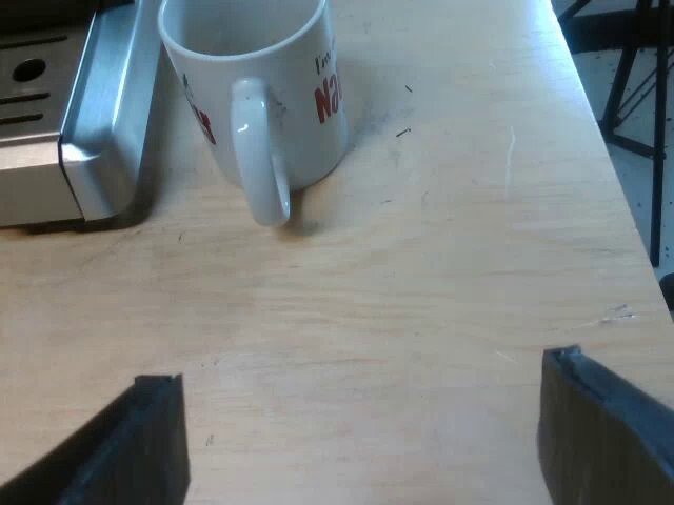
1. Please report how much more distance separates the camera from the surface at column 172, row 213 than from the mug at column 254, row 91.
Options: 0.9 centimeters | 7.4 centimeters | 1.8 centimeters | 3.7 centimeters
7.4 centimeters
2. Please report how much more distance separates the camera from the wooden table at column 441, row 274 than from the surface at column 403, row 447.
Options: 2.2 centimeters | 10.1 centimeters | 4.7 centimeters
4.7 centimeters
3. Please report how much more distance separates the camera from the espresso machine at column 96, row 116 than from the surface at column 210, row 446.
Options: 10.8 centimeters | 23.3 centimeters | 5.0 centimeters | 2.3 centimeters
5.0 centimeters
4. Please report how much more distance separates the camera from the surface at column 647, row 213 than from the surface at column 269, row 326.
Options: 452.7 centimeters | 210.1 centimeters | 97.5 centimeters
97.5 centimeters
